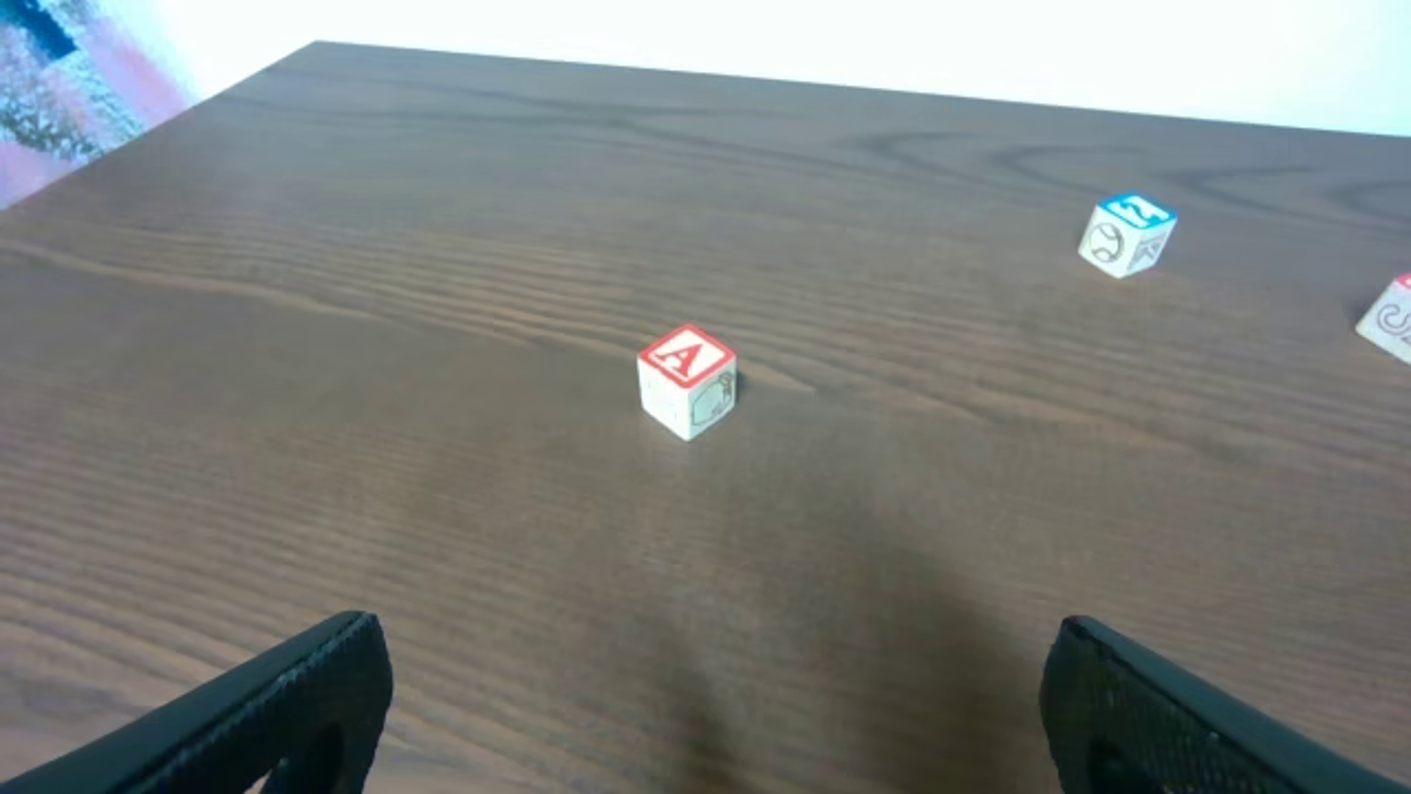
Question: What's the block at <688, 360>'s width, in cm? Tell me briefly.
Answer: Around 4.3cm across.

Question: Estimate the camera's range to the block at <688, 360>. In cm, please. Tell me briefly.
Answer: Roughly 28.9cm.

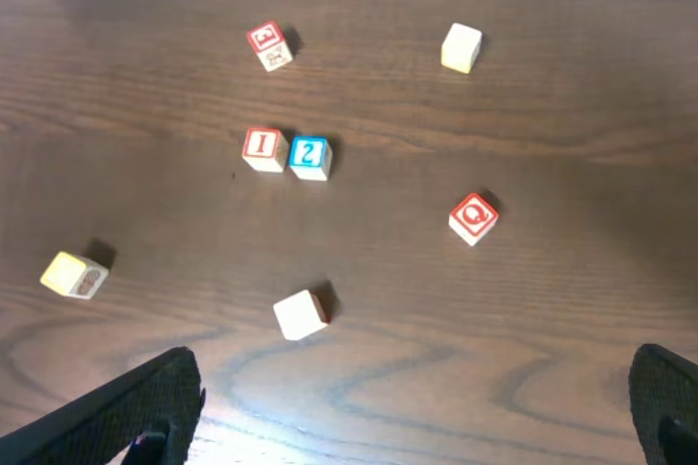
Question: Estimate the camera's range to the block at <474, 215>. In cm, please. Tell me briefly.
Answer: Roughly 37.3cm.

